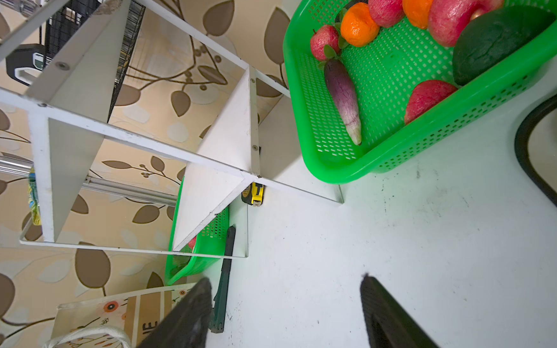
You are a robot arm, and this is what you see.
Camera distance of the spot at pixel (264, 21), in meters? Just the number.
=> 0.466
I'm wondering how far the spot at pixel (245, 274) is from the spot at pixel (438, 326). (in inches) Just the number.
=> 14.8
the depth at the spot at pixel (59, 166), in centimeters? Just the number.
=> 22.6
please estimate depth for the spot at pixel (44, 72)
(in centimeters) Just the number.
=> 15.7
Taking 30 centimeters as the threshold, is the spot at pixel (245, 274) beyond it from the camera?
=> Yes
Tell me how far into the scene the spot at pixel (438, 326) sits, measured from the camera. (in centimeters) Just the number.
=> 20.0
